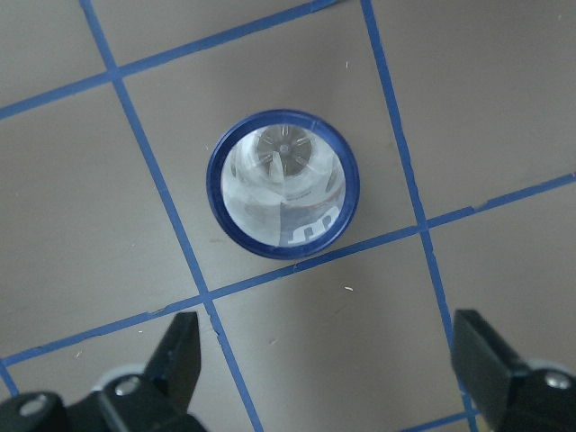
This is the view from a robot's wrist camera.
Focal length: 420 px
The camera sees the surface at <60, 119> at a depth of 39.4 cm.
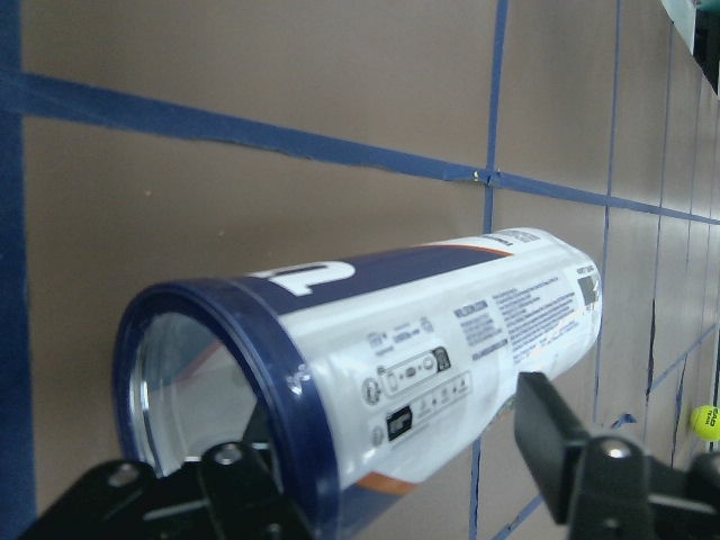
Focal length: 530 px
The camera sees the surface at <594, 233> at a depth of 46.7 cm.
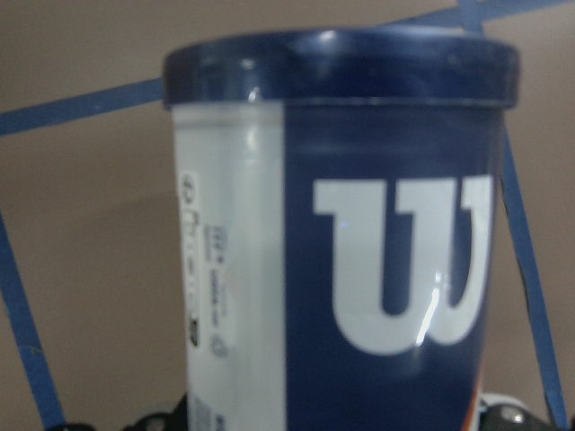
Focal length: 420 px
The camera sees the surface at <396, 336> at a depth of 8.3 cm.
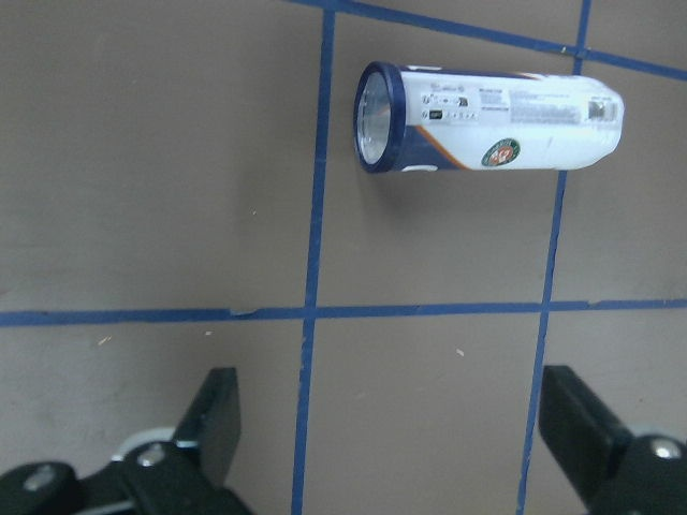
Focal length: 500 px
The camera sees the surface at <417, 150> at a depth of 34.7 cm.
